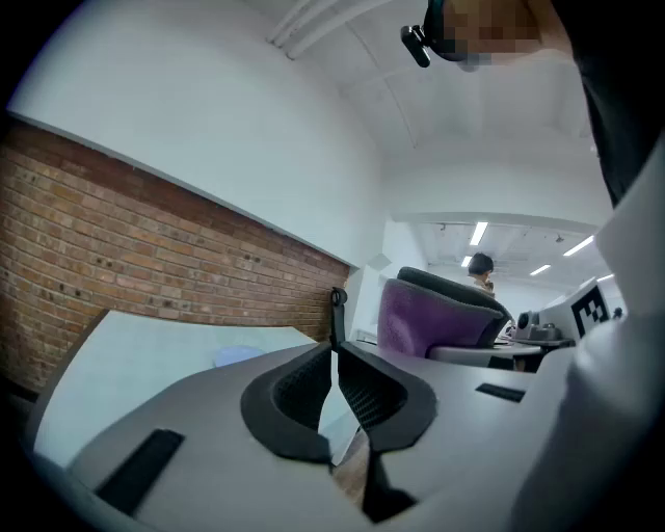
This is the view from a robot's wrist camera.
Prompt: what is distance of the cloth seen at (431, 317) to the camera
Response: 128 millimetres

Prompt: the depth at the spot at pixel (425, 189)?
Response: 1555 millimetres

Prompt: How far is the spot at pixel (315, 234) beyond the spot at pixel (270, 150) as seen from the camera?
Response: 371 millimetres

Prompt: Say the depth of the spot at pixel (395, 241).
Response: 1932 millimetres

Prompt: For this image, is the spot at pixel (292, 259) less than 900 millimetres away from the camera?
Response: no

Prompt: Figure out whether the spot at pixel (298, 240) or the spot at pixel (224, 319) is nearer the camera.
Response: the spot at pixel (224, 319)

